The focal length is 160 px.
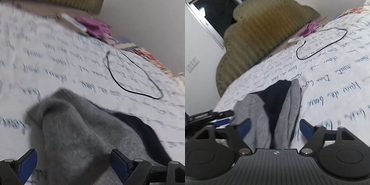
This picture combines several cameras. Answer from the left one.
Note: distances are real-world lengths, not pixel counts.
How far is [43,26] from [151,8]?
5.960ft

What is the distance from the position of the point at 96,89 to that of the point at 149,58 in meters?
1.06

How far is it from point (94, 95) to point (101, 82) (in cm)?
7.8

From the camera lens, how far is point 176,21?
5.762 feet

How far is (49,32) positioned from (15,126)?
0.38 m

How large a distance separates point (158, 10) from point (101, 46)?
5.360 ft

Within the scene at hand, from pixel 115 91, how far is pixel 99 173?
0.952 ft

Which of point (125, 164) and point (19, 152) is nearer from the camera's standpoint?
point (125, 164)

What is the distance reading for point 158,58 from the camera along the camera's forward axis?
1.99 m

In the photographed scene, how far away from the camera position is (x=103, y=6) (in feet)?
6.67

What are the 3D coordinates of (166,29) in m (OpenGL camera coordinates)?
(0.942, 0.817, -1.836)

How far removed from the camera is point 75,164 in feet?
0.47

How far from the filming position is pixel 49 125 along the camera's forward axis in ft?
0.61

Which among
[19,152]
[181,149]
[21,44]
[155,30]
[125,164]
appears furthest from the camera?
[155,30]

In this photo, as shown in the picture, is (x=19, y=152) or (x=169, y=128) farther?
(x=169, y=128)

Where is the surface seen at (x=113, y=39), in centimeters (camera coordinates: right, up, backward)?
(13.5, 32.6, -97.8)

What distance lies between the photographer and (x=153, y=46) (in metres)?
1.96

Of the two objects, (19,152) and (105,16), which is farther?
(105,16)

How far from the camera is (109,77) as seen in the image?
0.47m

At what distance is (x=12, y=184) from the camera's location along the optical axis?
6.1cm

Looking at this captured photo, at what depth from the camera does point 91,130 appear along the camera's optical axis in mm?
185

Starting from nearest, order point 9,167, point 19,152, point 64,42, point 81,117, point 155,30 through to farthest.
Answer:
1. point 9,167
2. point 19,152
3. point 81,117
4. point 64,42
5. point 155,30

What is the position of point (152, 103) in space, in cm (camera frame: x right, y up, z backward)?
(19.3, -3.3, -50.2)
